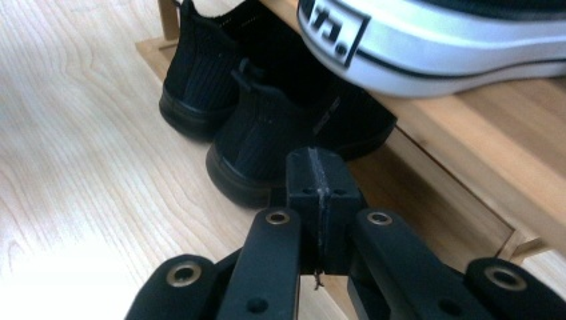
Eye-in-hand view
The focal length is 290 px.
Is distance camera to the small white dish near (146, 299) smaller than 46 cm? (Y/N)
I can't spot any small white dish.

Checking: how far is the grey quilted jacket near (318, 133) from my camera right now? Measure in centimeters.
The camera can't see the grey quilted jacket from here.

